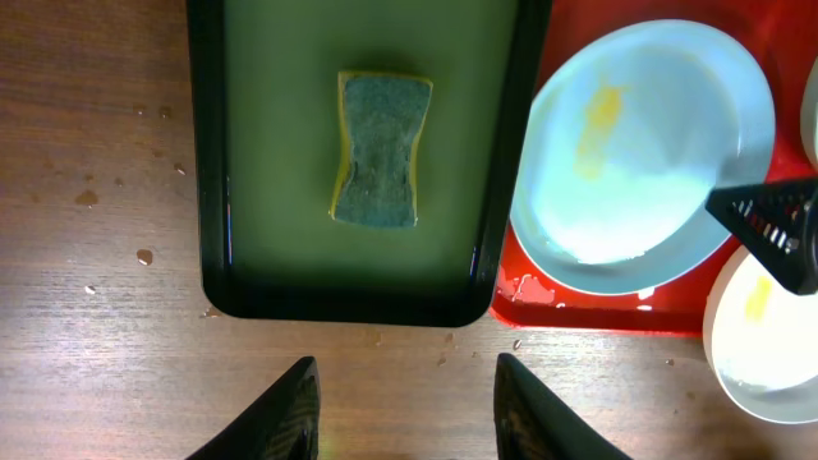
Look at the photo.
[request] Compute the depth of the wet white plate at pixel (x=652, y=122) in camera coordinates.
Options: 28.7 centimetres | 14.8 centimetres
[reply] 28.7 centimetres
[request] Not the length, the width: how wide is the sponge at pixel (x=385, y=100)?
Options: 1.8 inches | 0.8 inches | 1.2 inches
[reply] 1.8 inches
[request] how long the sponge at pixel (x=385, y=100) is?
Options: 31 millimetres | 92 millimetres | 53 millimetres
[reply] 92 millimetres
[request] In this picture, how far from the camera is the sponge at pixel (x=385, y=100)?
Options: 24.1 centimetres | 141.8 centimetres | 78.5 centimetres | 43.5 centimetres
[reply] 24.1 centimetres
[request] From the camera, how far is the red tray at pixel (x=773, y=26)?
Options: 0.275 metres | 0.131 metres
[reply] 0.275 metres
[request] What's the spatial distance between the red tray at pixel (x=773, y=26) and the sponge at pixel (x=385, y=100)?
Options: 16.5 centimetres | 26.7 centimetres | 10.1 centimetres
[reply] 26.7 centimetres
